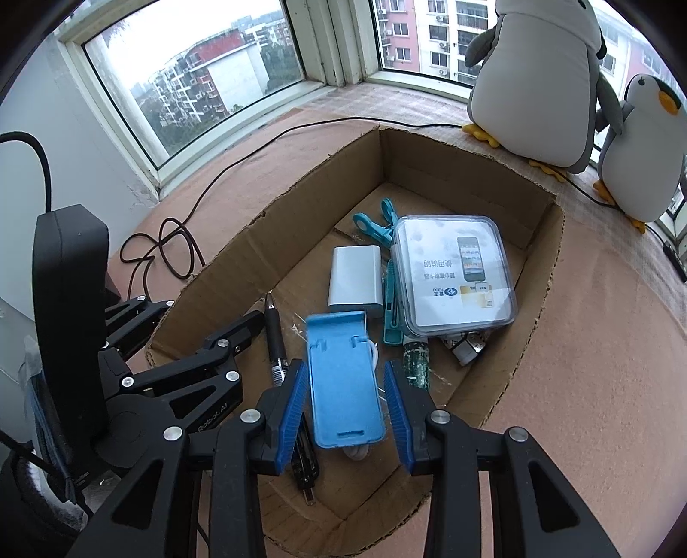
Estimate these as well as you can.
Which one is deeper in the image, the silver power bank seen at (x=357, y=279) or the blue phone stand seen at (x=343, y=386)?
silver power bank
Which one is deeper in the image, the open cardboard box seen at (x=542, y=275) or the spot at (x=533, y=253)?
spot at (x=533, y=253)
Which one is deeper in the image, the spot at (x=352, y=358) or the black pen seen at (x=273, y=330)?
black pen seen at (x=273, y=330)
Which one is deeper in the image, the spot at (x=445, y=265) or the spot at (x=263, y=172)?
spot at (x=263, y=172)
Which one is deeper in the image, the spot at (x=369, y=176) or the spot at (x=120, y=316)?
spot at (x=369, y=176)
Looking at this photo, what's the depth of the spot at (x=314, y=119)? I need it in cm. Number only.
35.4
